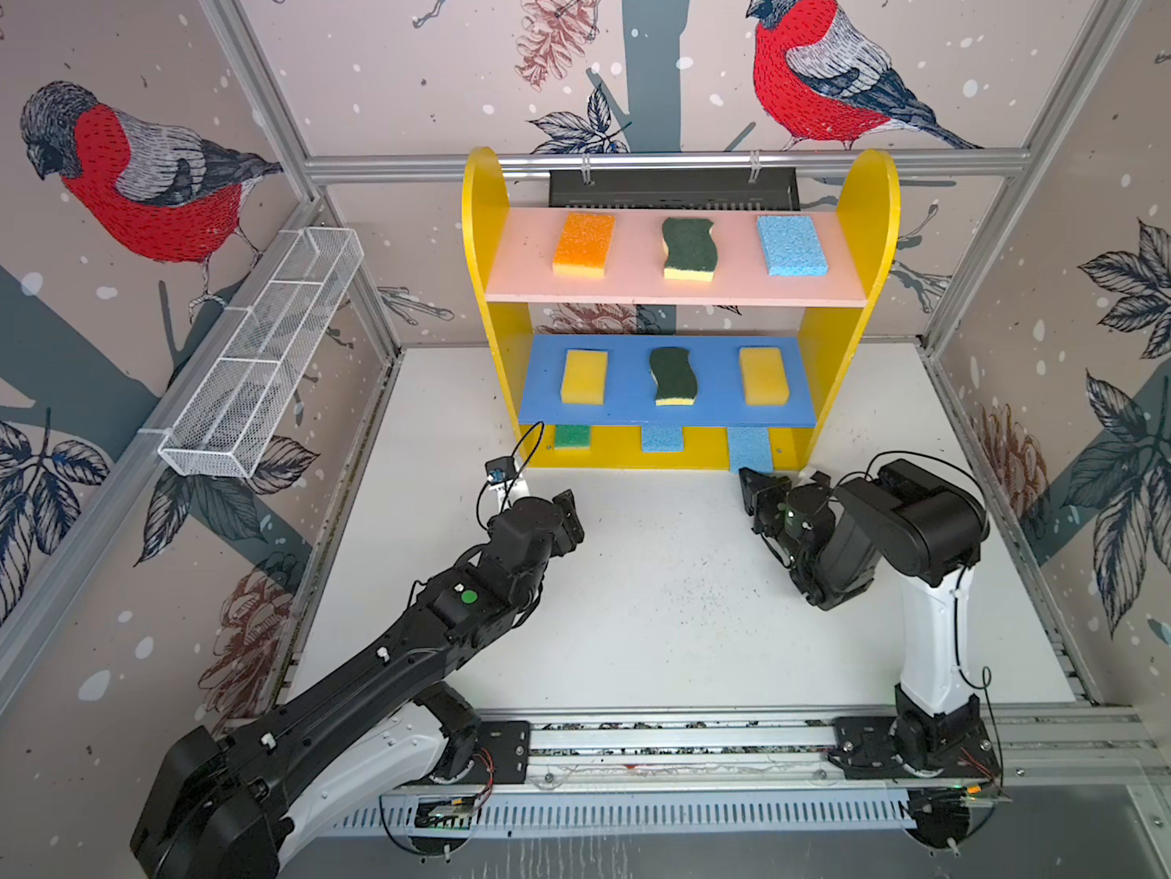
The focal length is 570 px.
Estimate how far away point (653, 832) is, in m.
0.694
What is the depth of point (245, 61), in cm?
80.5
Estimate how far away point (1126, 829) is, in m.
0.712
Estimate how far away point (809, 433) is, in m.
0.947
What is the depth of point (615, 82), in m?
0.882
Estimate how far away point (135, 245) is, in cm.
65.7
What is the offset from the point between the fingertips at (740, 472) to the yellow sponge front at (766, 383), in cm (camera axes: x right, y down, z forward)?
3.3, -15.7, -5.4
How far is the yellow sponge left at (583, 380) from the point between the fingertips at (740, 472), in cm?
32.1
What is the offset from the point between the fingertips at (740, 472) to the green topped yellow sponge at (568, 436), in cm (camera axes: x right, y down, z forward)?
-30.8, -6.1, 3.7
